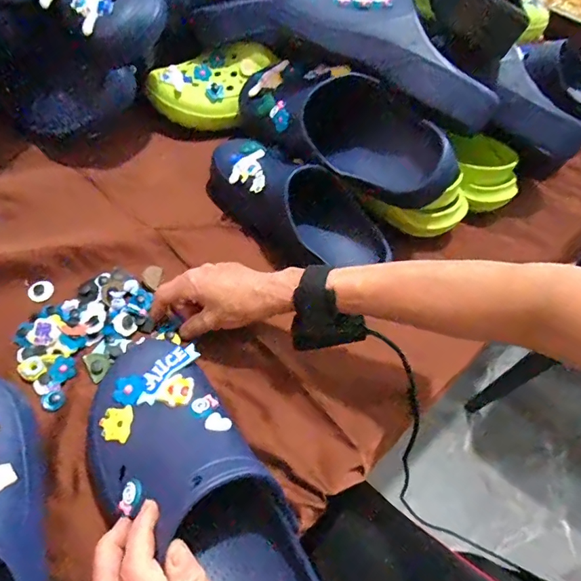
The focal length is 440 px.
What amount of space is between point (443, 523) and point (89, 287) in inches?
35.25

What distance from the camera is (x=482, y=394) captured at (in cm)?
106.1

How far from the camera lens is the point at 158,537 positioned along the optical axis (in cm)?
28.1

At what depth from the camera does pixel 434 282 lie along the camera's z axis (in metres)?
0.331

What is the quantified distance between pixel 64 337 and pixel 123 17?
34.9 cm

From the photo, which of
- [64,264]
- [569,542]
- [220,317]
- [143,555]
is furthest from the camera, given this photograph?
[569,542]

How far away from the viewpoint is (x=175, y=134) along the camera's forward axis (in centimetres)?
60.6

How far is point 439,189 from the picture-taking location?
49.9 cm

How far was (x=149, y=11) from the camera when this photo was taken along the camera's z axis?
19.08 inches

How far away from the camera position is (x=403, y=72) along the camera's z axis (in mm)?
466

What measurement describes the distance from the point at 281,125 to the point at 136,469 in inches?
15.20

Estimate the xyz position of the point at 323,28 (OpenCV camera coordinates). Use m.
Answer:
(0.037, -0.297, 0.496)

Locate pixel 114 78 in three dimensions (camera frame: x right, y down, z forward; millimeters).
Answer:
(-220, -265, 544)

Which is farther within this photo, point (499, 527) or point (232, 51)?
point (499, 527)

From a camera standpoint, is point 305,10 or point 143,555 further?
point 305,10

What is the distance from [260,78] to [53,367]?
421mm

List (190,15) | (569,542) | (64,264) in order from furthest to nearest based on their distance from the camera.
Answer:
(569,542)
(190,15)
(64,264)

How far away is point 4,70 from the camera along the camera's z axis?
50.6 centimetres

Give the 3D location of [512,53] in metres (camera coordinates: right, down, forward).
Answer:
(0.259, -0.276, 0.513)

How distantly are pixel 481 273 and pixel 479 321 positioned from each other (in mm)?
36

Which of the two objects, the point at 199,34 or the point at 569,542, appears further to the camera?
the point at 569,542

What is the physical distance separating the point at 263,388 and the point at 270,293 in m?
0.103

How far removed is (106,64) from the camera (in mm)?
531
